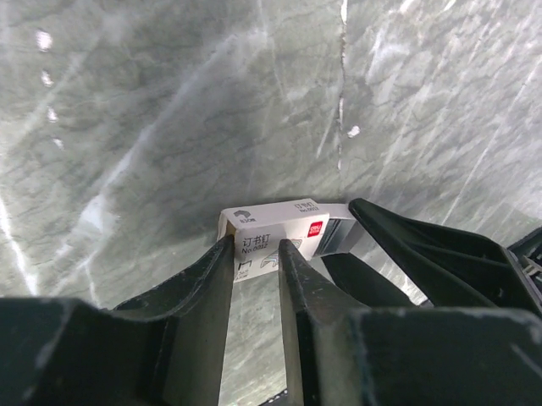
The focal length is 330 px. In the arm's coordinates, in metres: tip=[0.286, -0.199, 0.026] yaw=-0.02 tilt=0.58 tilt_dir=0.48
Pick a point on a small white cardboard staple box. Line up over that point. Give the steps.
Small white cardboard staple box: at (258, 227)
Spot straight below the gripper: (256, 243)
Offset right in the picture ≈ 0.002 m
Offset up in the picture ≈ 0.009 m
Picture right, in the arm's axes = (cos(yaw), sin(yaw)) = (cos(-0.02), sin(-0.02)) = (1.000, -0.020)
Picture up, in the arm's axes = (-sin(yaw), cos(yaw)) = (0.020, 1.000)
Move = offset right * picture right + offset up * picture up = 0.002 * (1.000, -0.020) + 0.009 * (0.020, 1.000) = (0.002, 0.009) m
Goal = tip + move = (0.286, -0.199) + (0.002, 0.009) = (0.288, -0.190) m
Distance to move = sqrt(0.002^2 + 0.009^2) = 0.009 m
Lined up to begin with (within 0.02 m)? 0.009 < 0.02, so yes
